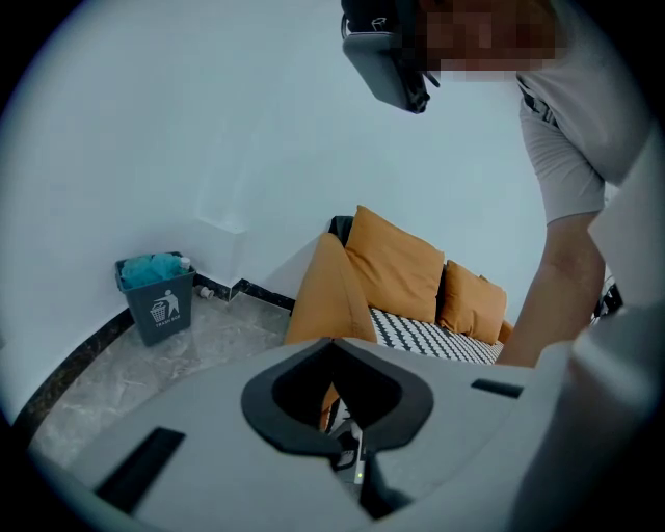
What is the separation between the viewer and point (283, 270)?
94.5 centimetres

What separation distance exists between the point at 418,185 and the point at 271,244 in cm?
92.7

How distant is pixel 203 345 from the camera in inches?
25.93

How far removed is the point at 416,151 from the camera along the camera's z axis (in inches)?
27.94

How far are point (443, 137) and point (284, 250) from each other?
121.0 cm

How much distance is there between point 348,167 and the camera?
757 mm

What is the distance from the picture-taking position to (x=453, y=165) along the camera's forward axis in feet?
2.352

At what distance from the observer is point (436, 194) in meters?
0.779

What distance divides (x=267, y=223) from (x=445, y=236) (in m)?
1.092

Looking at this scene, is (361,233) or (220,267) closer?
(361,233)

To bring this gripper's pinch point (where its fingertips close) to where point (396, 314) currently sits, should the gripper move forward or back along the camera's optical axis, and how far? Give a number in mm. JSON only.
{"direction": "forward", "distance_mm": 562}

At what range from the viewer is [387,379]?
61 millimetres

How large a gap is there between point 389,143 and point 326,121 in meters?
0.365

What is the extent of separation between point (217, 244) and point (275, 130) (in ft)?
2.549

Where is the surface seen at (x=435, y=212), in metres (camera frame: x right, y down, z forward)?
(0.625, -0.315, 0.810)

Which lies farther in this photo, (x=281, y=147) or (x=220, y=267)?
(x=220, y=267)

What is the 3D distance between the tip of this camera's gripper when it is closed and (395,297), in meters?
0.623

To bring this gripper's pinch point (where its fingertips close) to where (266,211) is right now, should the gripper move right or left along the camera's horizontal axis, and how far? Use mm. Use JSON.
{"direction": "left", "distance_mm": 386}

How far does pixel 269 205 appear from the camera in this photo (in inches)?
32.51

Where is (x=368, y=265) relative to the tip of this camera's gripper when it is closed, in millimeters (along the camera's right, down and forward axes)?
(146, -50, 539)

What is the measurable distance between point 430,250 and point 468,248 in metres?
0.436

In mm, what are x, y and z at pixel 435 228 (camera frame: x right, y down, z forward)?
(635, -224, 836)

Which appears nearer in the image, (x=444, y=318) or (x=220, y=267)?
(x=444, y=318)

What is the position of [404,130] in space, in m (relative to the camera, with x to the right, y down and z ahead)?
(0.414, -0.766, 0.675)

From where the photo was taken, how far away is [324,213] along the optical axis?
83.7cm
